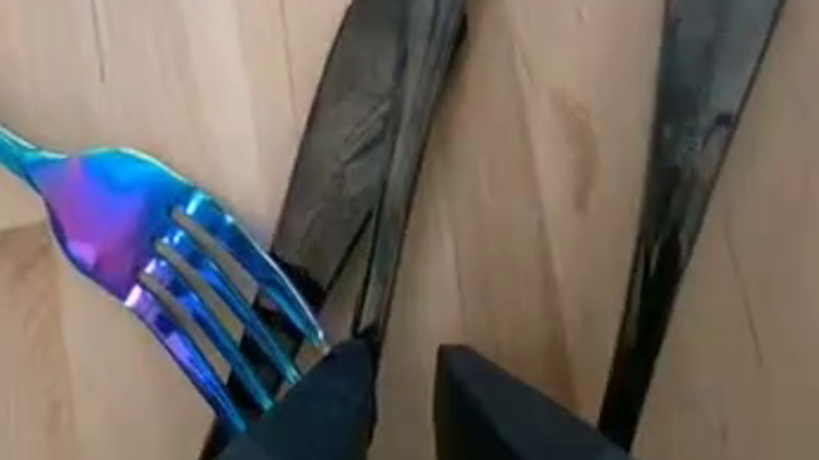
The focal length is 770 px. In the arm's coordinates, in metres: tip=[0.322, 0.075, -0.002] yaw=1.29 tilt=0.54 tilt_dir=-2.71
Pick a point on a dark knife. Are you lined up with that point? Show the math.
Dark knife: at (362, 152)
Spot straight below the gripper: (403, 382)
Offset right in the picture: about -0.004 m
Offset up in the picture: about 0.033 m
Picture right, in the arm's axes = (cos(yaw), sin(yaw)) = (cos(1.29), sin(1.29)) = (0.277, 0.961)
Picture up, in the arm's axes = (-sin(yaw), cos(yaw)) = (-0.961, 0.277)
Move = offset right * picture right + offset up * picture up = -0.004 * (0.277, 0.961) + 0.033 * (-0.961, 0.277) = (-0.033, 0.005) m
Target = tip + move = (0.322, 0.075) + (-0.033, 0.005) = (0.289, 0.080) m
Distance to move = sqrt((-0.033)^2 + 0.005^2) = 0.033 m
Lined up (within 0.02 m)? 0.033 >= 0.02, so no
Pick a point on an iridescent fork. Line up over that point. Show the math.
Iridescent fork: at (164, 267)
Spot straight below the gripper: (403, 382)
Offset right in the picture: about -0.038 m
Offset up in the picture: about 0.017 m
Picture right, in the arm's axes = (cos(yaw), sin(yaw)) = (cos(1.29), sin(1.29)) = (0.277, 0.961)
Picture up, in the arm's axes = (-sin(yaw), cos(yaw)) = (-0.961, 0.277)
Move = offset right * picture right + offset up * picture up = -0.038 * (0.277, 0.961) + 0.017 * (-0.961, 0.277) = (-0.027, -0.032) m
Target = tip + move = (0.322, 0.075) + (-0.027, -0.032) = (0.295, 0.043) m
Distance to move = sqrt((-0.027)^2 + (-0.032)^2) = 0.042 m
Already lined up (within 0.02 m)? 0.042 >= 0.02, so no
